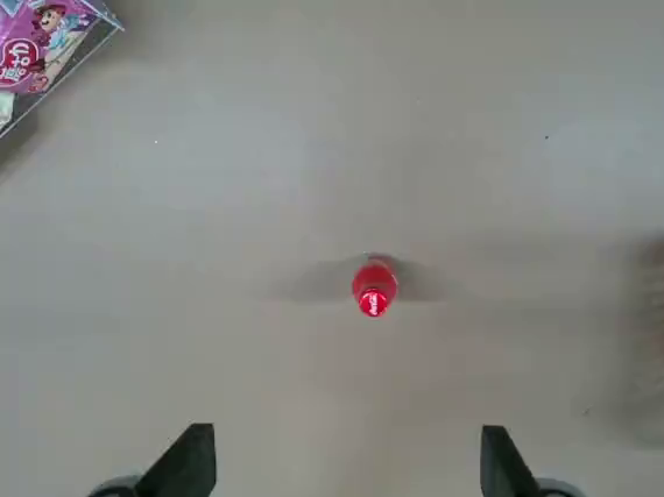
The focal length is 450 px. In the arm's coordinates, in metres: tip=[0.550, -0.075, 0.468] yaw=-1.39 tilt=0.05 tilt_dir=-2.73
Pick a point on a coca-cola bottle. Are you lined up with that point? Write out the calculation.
Coca-cola bottle: pixel (373, 288)
Where the gripper would land: (369, 274)
Gap right in the image ≈ 0.006 m
Gap up in the image ≈ -0.007 m
Image right, in the arm's axes = (cos(yaw), sin(yaw)) = (cos(-1.39), sin(-1.39)) = (0.180, -0.984)
Image up, in the arm's axes = (-sin(yaw), cos(yaw)) = (0.984, 0.180)
Move = gap right × image right + gap up × image up = 0.006 × (0.180, -0.984) + (-0.007) × (0.984, 0.180) = (-0.006, -0.007) m
Target = tip + move = (0.550, -0.075) + (-0.006, -0.007) = (0.544, -0.082) m
Distance to move = √((-0.006)² + (-0.007)²) = 0.009 m
Lined up (within 0.02 m)? 0.009 < 0.02, so yes
